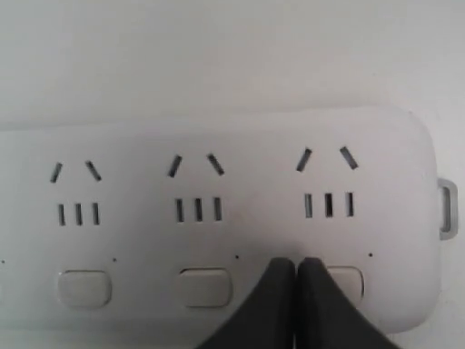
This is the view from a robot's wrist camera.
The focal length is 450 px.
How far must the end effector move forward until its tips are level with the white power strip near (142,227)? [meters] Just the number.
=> 0.025
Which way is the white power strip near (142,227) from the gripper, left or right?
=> left
